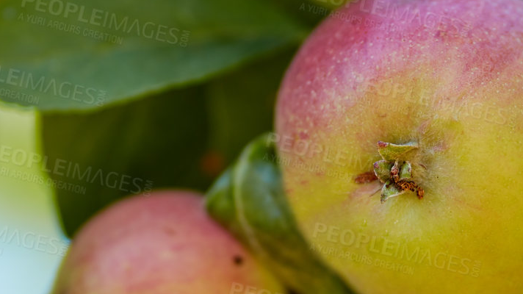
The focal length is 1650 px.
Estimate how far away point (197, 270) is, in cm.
33.2
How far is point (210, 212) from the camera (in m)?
0.34
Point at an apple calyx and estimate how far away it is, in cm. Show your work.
Position in the image: (394, 170)
Edges: (381, 201), (413, 143)
Size in the image = √((413 − 381)² + (201 − 143)²) = 66 px
Real size ≈ 1.2 cm
Distance = focal length × real size ÷ size in the image = 1650 × 1.2 ÷ 66 = 30.0 cm
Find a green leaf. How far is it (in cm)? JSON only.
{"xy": [113, 37], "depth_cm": 33.7}
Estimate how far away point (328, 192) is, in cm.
30.0
